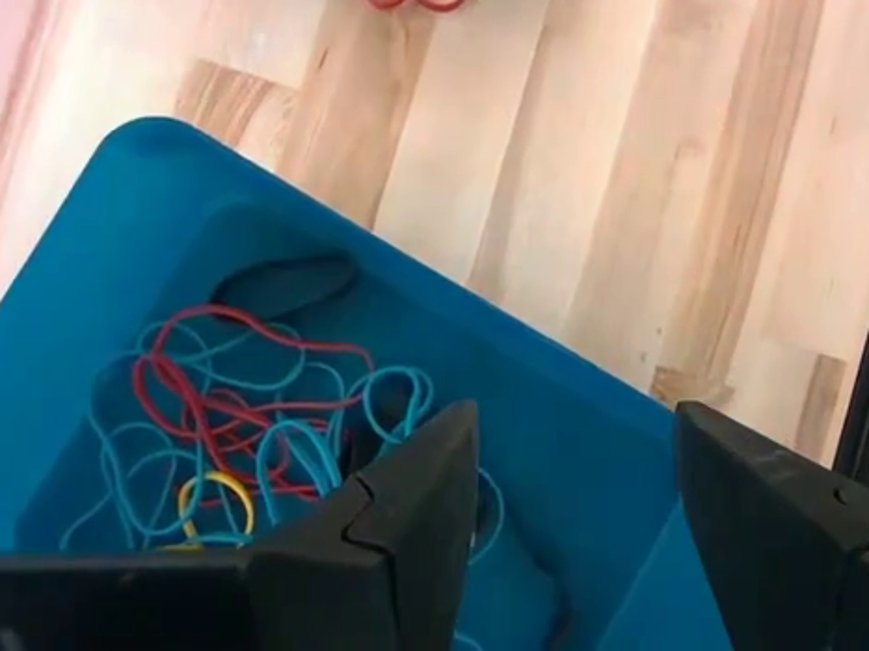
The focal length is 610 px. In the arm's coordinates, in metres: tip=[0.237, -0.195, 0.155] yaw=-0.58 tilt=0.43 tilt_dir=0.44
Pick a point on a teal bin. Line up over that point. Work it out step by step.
Teal bin: pixel (587, 583)
Spot straight below the gripper: (468, 374)
Error right in the image: about 0.051 m
Error up in the image: about -0.092 m
Image right, in the arm's axes = (cos(yaw), sin(yaw)) = (cos(-0.58), sin(-0.58)) = (0.836, -0.548)
Image up, in the arm's axes = (-sin(yaw), cos(yaw)) = (0.548, 0.836)
Move = error right * image right + error up * image up = 0.051 * (0.836, -0.548) + (-0.092) * (0.548, 0.836) = (-0.008, -0.105) m
Goal = tip + move = (0.237, -0.195) + (-0.008, -0.105) = (0.229, -0.300) m
Distance to move = sqrt((-0.008)^2 + (-0.105)^2) = 0.105 m
Already lined up (within 0.02 m)? 0.105 >= 0.02, so no
